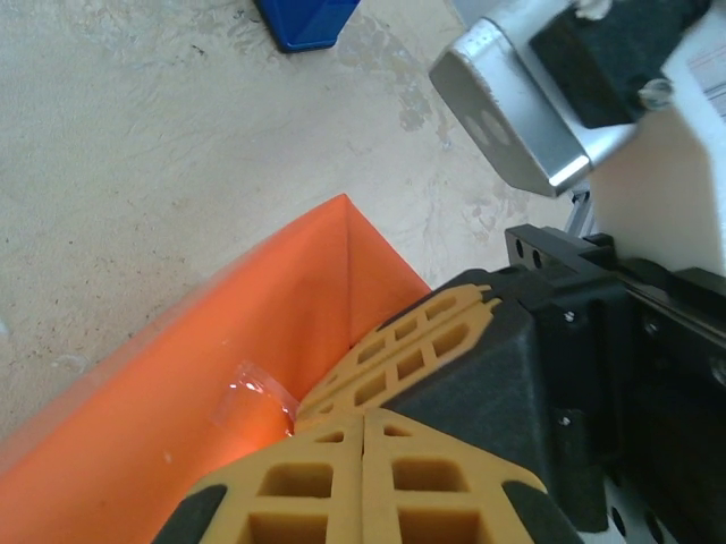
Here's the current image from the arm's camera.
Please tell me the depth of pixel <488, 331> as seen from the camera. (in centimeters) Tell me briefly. 9.8 cm, roughly.
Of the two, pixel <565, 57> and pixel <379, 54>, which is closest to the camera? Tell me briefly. That would be pixel <565, 57>.
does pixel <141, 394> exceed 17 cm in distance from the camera No
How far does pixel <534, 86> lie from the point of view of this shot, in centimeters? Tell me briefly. 8.5 cm or so.
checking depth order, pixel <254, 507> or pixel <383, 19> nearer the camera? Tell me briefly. pixel <254, 507>
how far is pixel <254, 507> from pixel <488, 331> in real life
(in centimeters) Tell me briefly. Roughly 6.1 cm.
